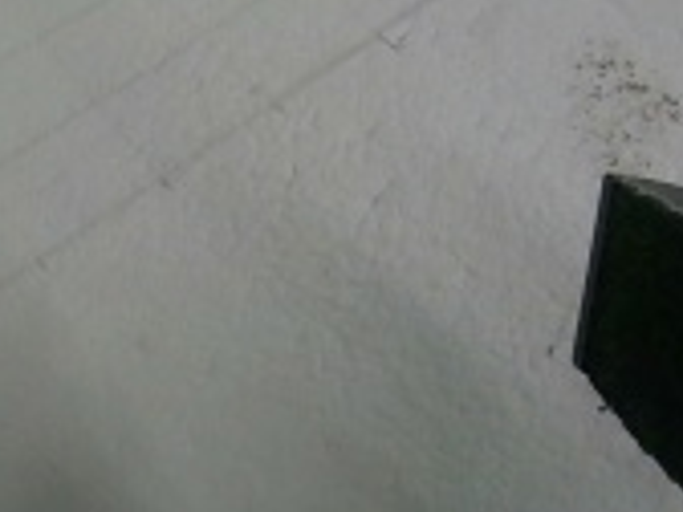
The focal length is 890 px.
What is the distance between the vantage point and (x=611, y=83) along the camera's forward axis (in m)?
0.157

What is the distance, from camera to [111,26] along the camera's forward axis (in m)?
0.156

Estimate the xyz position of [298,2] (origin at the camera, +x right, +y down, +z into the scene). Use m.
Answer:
(-0.008, -0.046, 0.161)

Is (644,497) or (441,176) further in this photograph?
(441,176)

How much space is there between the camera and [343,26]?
0.159 meters

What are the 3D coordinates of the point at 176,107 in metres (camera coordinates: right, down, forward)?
(-0.028, -0.025, 0.148)

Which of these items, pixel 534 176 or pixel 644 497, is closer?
pixel 644 497

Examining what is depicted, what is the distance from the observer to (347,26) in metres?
0.159

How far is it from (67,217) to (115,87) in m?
0.027

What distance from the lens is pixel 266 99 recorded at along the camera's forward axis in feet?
0.494

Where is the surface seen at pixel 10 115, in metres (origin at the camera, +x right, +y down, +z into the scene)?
(-0.057, -0.024, 0.145)

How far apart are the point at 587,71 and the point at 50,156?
0.297 ft

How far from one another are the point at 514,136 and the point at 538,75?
0.014 meters

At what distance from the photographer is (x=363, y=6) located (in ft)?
0.530

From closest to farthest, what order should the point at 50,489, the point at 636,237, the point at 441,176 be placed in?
1. the point at 636,237
2. the point at 50,489
3. the point at 441,176

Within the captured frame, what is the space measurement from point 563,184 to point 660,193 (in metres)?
0.050

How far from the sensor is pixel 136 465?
12.0cm

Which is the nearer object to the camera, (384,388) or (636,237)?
(636,237)

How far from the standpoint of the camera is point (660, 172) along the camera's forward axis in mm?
149

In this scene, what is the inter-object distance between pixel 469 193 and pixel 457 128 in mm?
12

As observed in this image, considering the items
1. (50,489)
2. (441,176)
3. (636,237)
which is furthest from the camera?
(441,176)

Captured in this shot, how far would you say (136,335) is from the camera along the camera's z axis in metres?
0.129

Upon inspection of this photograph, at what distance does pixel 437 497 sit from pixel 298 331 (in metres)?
0.029
